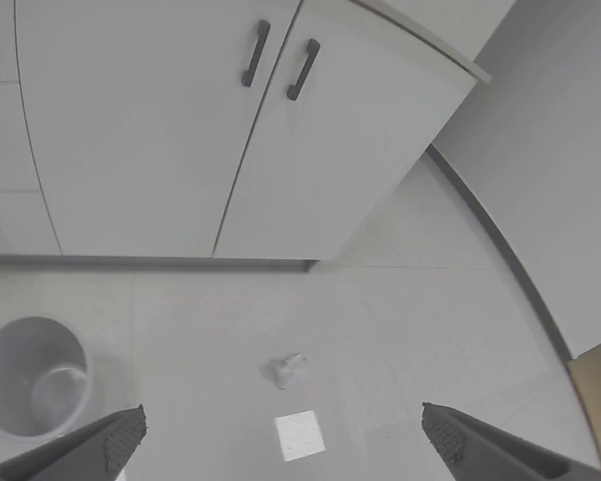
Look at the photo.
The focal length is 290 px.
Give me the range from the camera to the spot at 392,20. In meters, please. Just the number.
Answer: 0.405
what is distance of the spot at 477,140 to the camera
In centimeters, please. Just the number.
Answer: 221.4
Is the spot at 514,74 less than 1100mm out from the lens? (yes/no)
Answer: no
